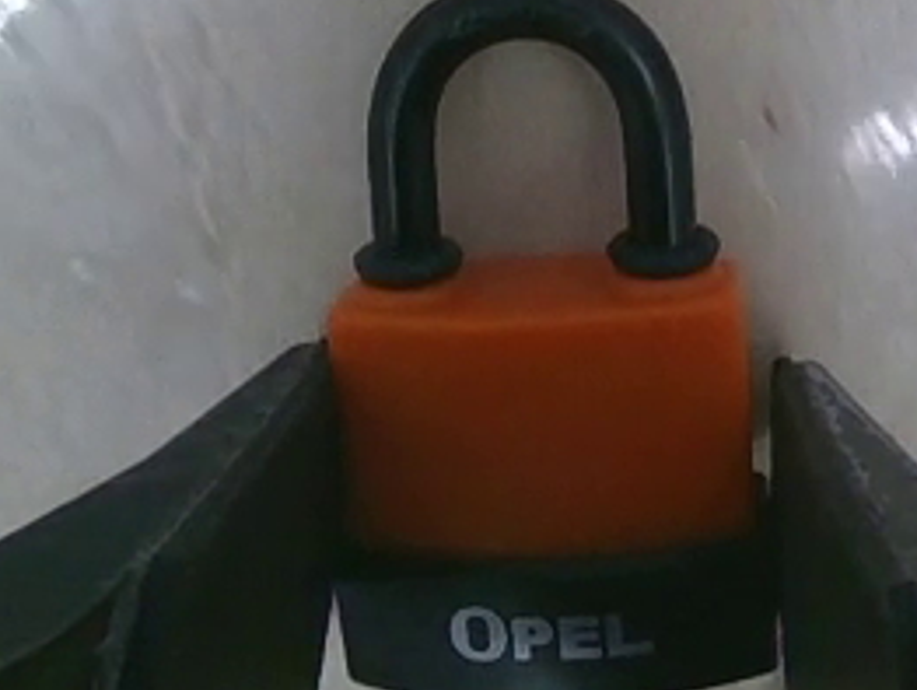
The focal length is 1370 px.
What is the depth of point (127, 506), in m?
0.096
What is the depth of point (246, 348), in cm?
15.2
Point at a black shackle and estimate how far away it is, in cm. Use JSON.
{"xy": [498, 8], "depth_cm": 13.3}
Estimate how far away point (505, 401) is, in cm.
13.1
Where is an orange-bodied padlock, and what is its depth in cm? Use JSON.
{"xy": [547, 411], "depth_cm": 13.1}
